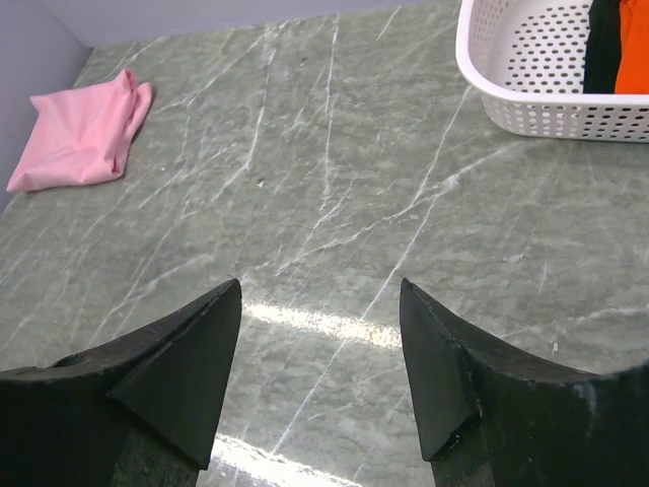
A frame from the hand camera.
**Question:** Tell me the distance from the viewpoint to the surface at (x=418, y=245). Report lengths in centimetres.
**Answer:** 40

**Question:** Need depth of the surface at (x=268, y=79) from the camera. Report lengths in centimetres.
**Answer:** 58

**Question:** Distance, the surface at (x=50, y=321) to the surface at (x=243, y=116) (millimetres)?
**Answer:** 389

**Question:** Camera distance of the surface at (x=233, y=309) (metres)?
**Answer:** 0.14

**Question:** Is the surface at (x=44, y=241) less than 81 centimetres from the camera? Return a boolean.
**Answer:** true

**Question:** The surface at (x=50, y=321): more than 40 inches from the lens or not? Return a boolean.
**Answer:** false

